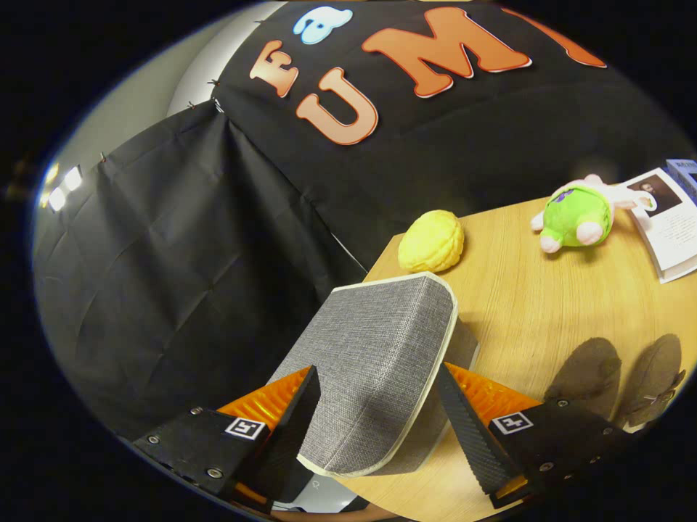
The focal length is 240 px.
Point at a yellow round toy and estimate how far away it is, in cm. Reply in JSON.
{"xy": [430, 241], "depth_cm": 48.8}
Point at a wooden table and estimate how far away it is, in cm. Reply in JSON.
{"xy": [531, 304], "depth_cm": 31.7}
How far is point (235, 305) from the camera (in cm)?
76.9
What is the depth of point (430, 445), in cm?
21.7
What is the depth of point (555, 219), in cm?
29.4
